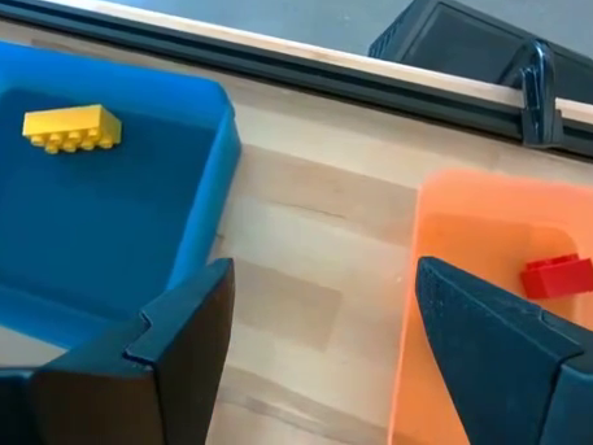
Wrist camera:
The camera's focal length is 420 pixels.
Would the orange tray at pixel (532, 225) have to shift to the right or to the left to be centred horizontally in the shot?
left
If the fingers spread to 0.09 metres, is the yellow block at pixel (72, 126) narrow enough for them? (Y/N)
Y
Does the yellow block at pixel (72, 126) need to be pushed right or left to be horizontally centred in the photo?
right
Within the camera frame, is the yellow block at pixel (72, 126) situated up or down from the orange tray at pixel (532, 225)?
up
